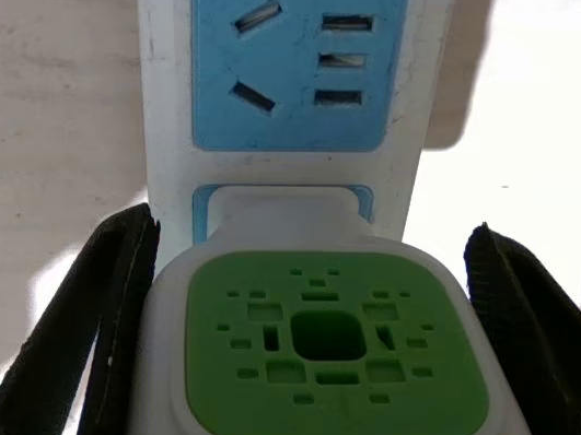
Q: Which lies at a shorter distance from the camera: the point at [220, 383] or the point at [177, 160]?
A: The point at [220, 383].
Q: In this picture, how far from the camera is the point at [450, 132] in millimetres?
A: Approx. 190mm.
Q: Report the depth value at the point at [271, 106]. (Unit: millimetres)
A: Approx. 129mm.
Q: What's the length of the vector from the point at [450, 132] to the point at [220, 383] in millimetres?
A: Approx. 129mm.
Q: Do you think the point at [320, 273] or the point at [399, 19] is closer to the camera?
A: The point at [320, 273].
